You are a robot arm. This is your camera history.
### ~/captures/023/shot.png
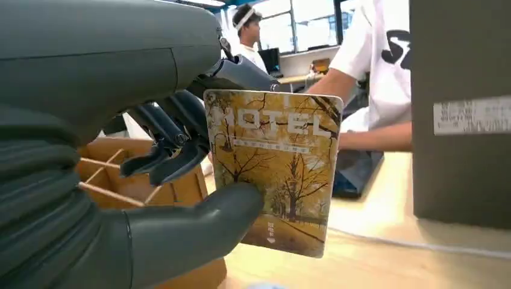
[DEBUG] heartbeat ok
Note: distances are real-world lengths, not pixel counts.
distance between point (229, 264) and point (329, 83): 50.1 centimeters.
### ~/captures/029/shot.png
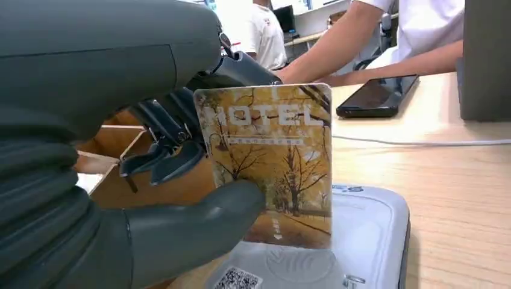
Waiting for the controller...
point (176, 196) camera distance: 16.8 centimeters.
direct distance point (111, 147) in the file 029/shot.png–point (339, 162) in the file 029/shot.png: 19.9 centimeters.
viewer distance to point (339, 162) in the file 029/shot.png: 24.6 centimeters.
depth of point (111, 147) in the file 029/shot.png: 20.2 centimeters.
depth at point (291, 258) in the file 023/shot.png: 25.4 centimeters.
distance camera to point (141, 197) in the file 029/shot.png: 14.6 centimeters.
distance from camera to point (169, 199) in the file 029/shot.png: 16.3 centimeters.
